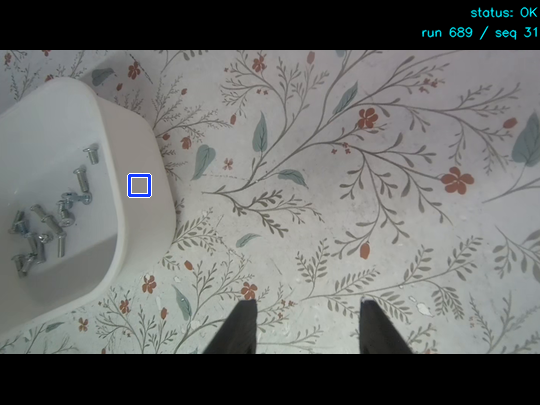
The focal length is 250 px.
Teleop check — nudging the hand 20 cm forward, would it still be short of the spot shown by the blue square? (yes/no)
No
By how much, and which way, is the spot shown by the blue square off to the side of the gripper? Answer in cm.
Left by 12.9 cm
